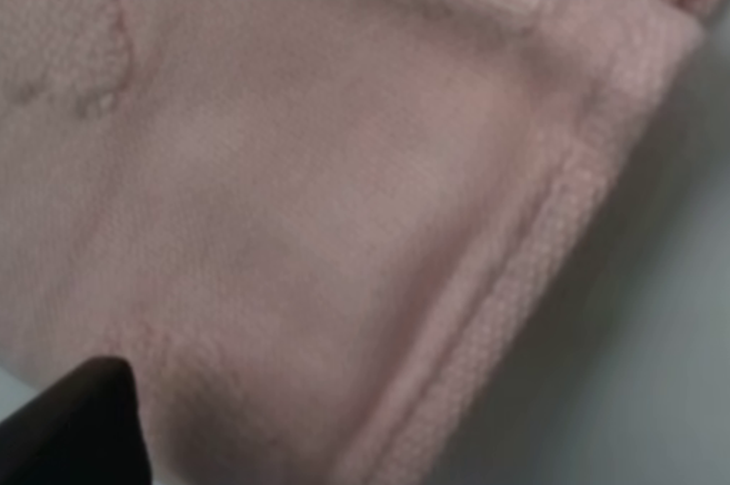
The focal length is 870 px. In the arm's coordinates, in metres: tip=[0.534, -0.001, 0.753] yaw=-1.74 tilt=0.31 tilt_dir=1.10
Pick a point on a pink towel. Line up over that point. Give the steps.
Pink towel: at (307, 147)
Where the gripper would land: (456, 380)
Error right in the image ≈ -0.022 m
Error up in the image ≈ 0.031 m
Image right, in the arm's axes = (cos(yaw), sin(yaw)) = (cos(-1.74), sin(-1.74)) = (-0.168, -0.986)
Image up, in the arm's axes = (-sin(yaw), cos(yaw)) = (0.986, -0.168)
Move = error right × image right + error up × image up = -0.022 × (-0.168, -0.986) + 0.031 × (0.986, -0.168) = (0.034, 0.016) m
New position = tip + move = (0.534, -0.001) + (0.034, 0.016) = (0.568, 0.015) m
Distance to move = √(0.034² + 0.016²) = 0.038 m
Lined up before the move (within 0.02 m)? 0.038 ≥ 0.02, so no
